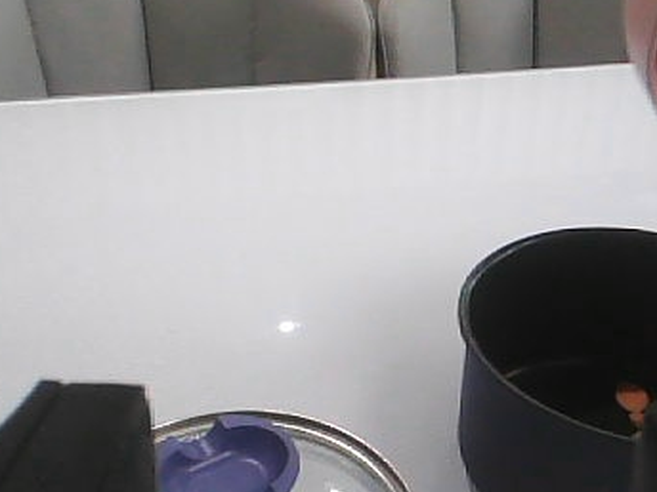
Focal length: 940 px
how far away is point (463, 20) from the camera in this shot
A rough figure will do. Roughly 117 centimeters
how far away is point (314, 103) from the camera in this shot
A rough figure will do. Roughly 88 centimeters
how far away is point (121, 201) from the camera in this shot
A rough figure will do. Roughly 71 centimeters
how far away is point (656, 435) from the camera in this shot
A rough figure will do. Roughly 10 centimeters
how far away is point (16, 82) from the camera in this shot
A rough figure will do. Roughly 104 centimeters
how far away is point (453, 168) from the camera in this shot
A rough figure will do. Roughly 76 centimeters
